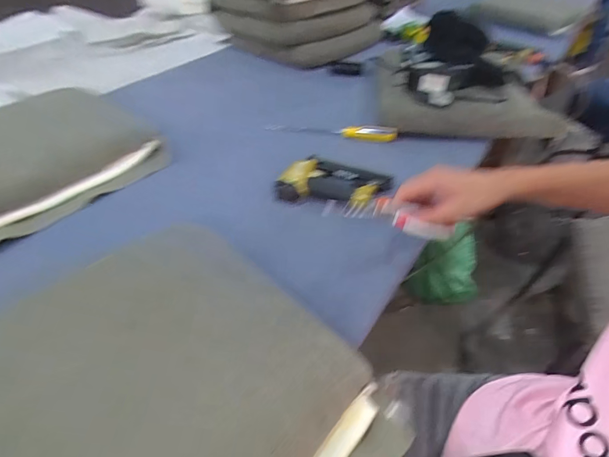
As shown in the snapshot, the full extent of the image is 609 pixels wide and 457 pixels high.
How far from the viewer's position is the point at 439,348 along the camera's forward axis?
1176 millimetres

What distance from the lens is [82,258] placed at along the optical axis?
602mm

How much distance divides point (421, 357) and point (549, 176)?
2.973ft

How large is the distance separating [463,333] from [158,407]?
112.8cm

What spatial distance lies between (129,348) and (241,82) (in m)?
0.959

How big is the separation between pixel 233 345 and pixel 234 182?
0.422 meters

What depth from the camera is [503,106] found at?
749 mm

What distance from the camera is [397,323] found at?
1.211 m

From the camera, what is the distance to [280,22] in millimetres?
1173

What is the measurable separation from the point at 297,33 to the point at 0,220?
1.062m

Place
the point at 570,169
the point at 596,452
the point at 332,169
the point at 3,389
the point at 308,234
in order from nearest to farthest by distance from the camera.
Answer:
the point at 596,452
the point at 3,389
the point at 570,169
the point at 308,234
the point at 332,169

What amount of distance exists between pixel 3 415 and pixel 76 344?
7.6 cm

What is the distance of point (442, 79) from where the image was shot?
2.454ft

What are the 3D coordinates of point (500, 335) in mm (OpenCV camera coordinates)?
(715, 389, 1212)

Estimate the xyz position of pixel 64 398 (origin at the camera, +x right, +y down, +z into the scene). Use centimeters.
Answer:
(-22.7, 16.2, 34.6)

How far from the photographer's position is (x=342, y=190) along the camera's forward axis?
65.0cm

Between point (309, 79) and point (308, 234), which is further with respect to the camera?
point (309, 79)

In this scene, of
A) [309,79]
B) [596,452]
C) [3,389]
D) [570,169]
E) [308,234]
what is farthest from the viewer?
[309,79]

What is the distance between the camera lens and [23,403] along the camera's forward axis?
34.1 centimetres

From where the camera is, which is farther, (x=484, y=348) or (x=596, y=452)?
(x=484, y=348)

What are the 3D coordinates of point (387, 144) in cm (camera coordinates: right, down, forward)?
(19.3, -19.5, 78.8)

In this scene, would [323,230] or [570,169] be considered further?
[323,230]

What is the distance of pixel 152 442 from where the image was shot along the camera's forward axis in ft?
1.071
